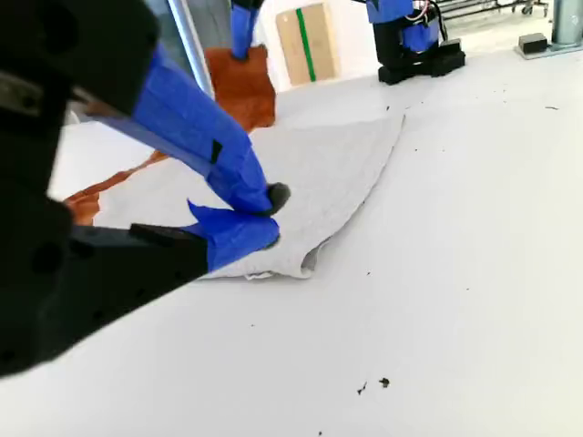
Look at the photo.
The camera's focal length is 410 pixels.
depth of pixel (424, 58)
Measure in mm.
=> The z-distance from the camera to pixel (424, 58) is 566mm.
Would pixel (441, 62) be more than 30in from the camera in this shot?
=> no
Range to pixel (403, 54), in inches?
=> Pixel (403, 54) appears at a camera distance of 22.5in.
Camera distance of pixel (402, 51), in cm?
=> The distance from the camera to pixel (402, 51) is 57.0cm.
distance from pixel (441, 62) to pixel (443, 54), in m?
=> The actual distance between pixel (441, 62) and pixel (443, 54) is close to 0.021m.
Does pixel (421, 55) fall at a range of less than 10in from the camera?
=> no
